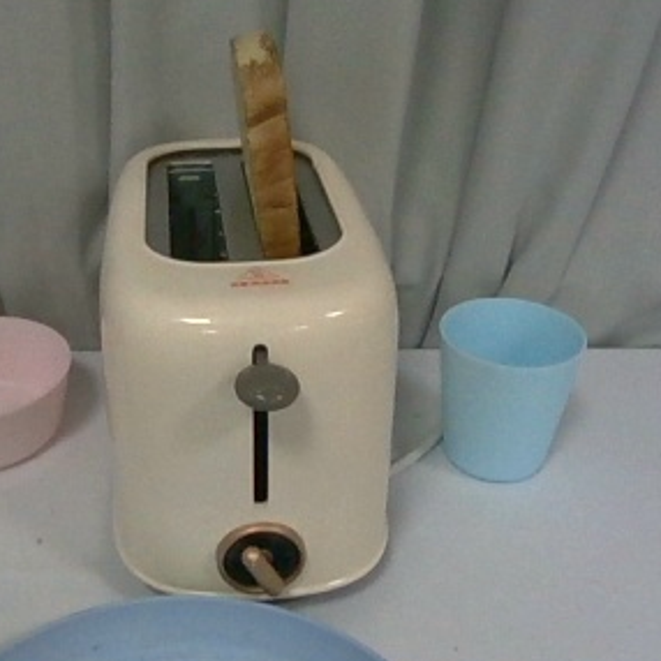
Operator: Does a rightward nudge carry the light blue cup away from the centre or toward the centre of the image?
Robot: away from the centre
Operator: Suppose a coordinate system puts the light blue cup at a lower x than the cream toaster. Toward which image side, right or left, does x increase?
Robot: left
